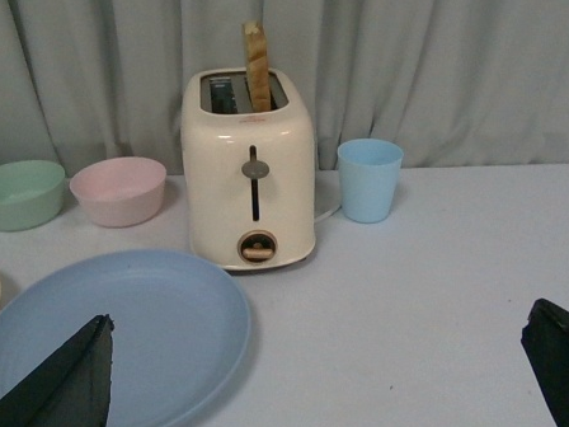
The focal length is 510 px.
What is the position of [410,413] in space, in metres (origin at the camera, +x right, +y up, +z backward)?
(0.097, -0.154, -0.395)

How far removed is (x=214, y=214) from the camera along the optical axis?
48.9cm

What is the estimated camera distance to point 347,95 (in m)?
0.660

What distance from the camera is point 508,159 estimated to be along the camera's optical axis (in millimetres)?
742

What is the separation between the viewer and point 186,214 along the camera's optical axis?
635 millimetres

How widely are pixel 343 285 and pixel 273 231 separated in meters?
0.093

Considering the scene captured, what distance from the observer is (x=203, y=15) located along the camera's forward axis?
0.589 metres

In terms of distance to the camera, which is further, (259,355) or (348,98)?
(348,98)

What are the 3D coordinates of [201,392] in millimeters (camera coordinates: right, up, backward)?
(-65, -140, -395)

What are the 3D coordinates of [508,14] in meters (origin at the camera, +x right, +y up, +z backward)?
(0.267, 0.238, -0.610)

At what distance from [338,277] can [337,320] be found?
6.5cm

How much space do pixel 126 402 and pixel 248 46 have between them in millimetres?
351

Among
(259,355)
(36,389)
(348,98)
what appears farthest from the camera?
(348,98)

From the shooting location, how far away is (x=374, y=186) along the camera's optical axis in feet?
1.930

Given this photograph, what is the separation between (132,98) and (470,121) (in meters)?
0.448

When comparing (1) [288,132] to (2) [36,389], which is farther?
(1) [288,132]

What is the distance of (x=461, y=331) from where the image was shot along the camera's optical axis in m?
0.471

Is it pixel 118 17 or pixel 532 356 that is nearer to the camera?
pixel 532 356

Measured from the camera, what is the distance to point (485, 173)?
0.731 m

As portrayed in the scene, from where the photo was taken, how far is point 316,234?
60.1 centimetres

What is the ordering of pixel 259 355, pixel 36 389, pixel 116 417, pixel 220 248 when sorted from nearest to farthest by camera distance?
pixel 36 389 → pixel 116 417 → pixel 259 355 → pixel 220 248

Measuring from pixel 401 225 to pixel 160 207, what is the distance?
0.303m

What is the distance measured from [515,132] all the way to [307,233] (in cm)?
37.0
